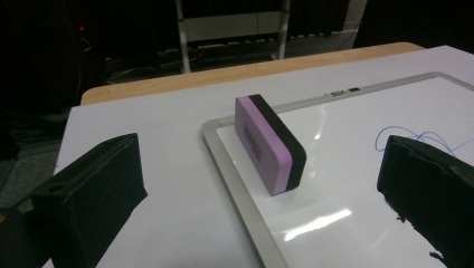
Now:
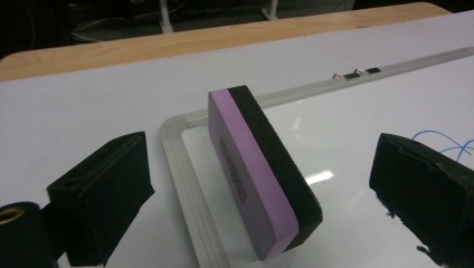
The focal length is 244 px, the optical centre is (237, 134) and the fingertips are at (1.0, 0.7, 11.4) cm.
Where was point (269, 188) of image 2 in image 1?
[275, 141]
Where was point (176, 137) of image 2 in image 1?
[212, 132]
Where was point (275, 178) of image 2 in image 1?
[279, 137]
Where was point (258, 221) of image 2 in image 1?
[269, 164]
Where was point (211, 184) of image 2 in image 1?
[237, 156]
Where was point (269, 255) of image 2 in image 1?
[276, 187]
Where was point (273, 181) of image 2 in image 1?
[277, 139]
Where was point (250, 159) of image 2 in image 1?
[264, 129]
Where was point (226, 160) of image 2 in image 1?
[248, 138]
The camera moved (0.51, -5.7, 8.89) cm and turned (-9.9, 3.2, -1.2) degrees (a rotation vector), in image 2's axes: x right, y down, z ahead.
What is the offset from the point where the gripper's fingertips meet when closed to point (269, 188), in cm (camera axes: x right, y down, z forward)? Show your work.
In image 1: (275, 141)
Lens distortion: small
Without the rotation = (275, 141) rotated by (9.9, -3.2, 1.2) degrees = (262, 99)
Shift in y = 99 - 188 = -89 px
Pixels from centre = 99 - 134 = -35 px
Depth = (focal length * move down - pixels from centre * move ahead) / shift = (244 * (-5.7) - (-35) * 8.89) / (-89) = (-1390.8 - (-311.15)) / (-89) = -1079.65 / (-89) = 12.1 cm
Right of the camera = (x - centre x) * depth / focal length = (269 - 237) * 12.1 / 244 = 1.6 cm
Down from the camera = (y - centre y) * depth / focal length = (188 - 134) * 12.1 / 244 = 2.7 cm
Offset = (right, down, depth) - fingertips = (1.6, 2.7, 12.1) - (1.0, 0.7, 11.4) = (0.6, 2.0, 0.7) cm
Would closing now pinch that exact spot? no
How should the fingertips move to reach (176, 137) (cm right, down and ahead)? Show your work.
In image 1: (212, 132)
Lens distortion: small
Without the rotation = (212, 132) rotated by (9.9, -3.2, 1.2) degrees = (198, 88)
Shift in y = 88 - 137 = -49 px
Pixels from centre = 88 - 134 = -46 px
Depth = (focal length * move down - pixels from centre * move ahead) / shift = (244 * (-5.7) - (-46) * 8.89) / (-49) = (-1390.8 - (-408.94)) / (-49) = -981.86 / (-49) = 20.0 cm
Right of the camera = (x - centre x) * depth / focal length = (176 - 237) * 20.0 / 244 = -5.0 cm
Down from the camera = (y - centre y) * depth / focal length = (137 - 134) * 20.0 / 244 = 0.2 cm
Offset = (right, down, depth) - fingertips = (-5.0, 0.2, 20.0) - (1.0, 0.7, 11.4) = (-6.0, -0.5, 8.6) cm
Would closing now pinch that exact spot? no
